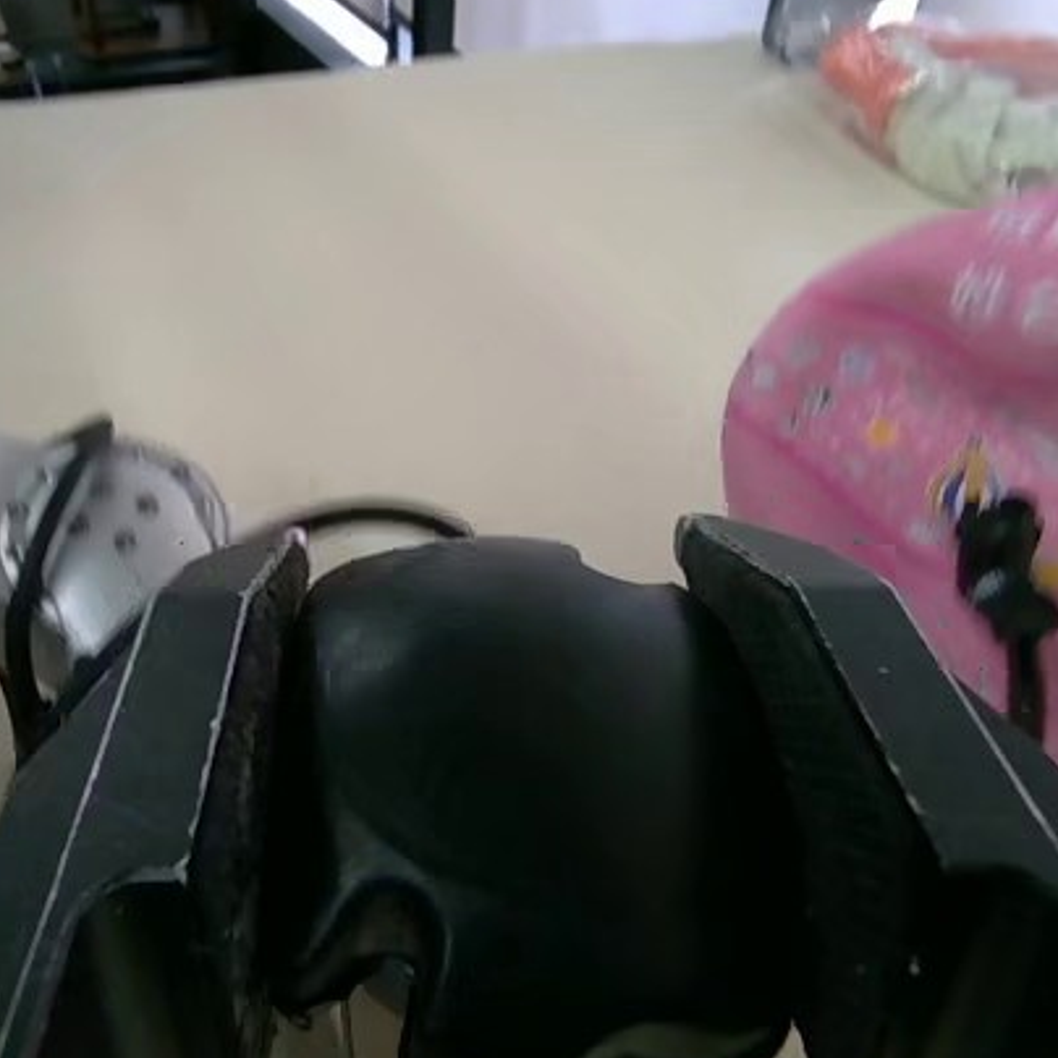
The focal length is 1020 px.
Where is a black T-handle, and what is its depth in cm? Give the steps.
Location: (509, 855)
Opposite edges: (286, 828), (789, 828)
Apparent span = 789 - 286 = 503 px
True span ≈ 3.5 cm
Depth = focal length · true span / apparent span = 1020 · 3.5 / 503 = 7.1 cm
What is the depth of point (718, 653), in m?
0.08
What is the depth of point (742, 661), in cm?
8.0
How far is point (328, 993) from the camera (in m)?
0.07
